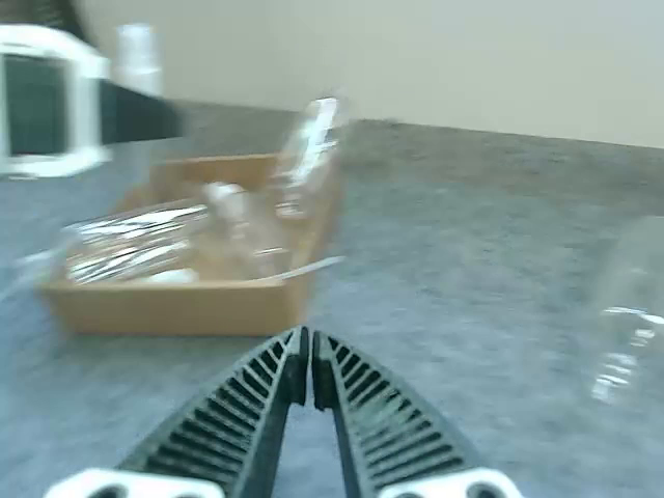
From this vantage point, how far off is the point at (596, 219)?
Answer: Approx. 0.315 m.
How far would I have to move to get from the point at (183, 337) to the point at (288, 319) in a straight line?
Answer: Approx. 0.069 m.
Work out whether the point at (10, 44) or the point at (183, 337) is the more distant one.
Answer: The point at (183, 337).
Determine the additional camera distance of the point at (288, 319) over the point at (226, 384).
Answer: Approx. 0.155 m.
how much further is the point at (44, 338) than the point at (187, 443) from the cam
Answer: Approx. 0.204 m.
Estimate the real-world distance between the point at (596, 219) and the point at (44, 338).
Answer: Approx. 0.363 m.
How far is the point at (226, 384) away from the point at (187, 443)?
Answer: Approx. 0.018 m.
